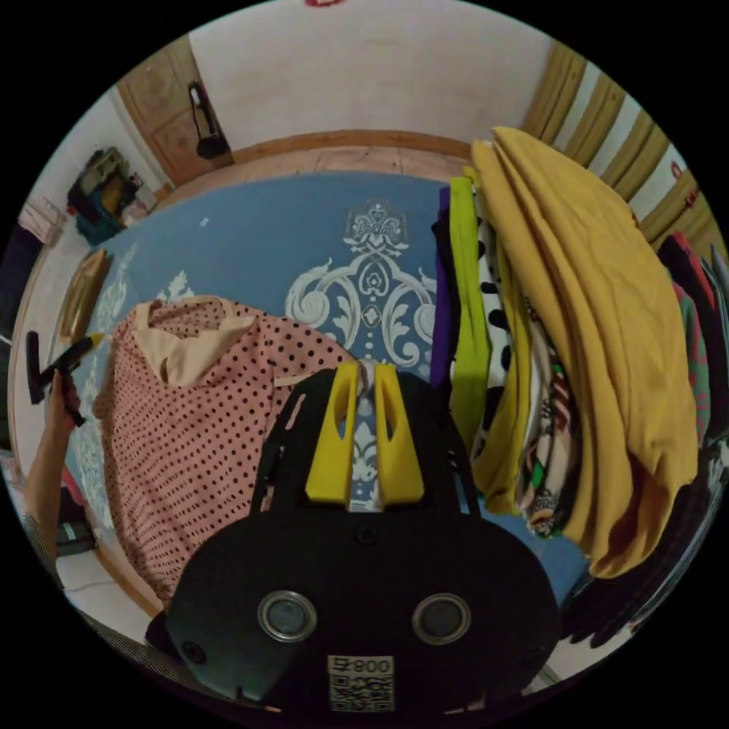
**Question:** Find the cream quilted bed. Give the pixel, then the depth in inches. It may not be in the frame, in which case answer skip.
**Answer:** skip

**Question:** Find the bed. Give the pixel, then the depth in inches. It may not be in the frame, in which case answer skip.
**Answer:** (304,227), 16.5 inches

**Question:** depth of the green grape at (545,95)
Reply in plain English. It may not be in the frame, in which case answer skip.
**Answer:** skip

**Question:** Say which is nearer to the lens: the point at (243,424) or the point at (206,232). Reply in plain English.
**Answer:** The point at (243,424) is nearer the lens.

